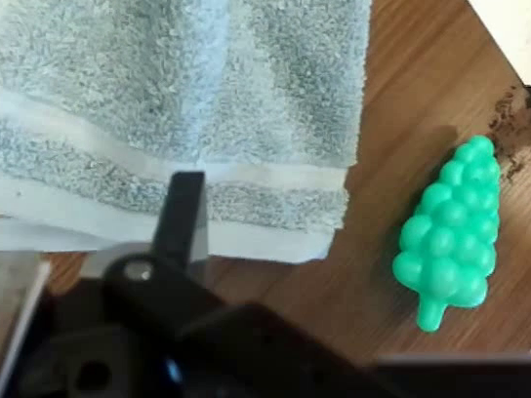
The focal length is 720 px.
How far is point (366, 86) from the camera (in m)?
0.300
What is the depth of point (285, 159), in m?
0.282
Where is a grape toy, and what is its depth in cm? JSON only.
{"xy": [453, 223], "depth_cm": 28.3}
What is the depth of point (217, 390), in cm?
8.8
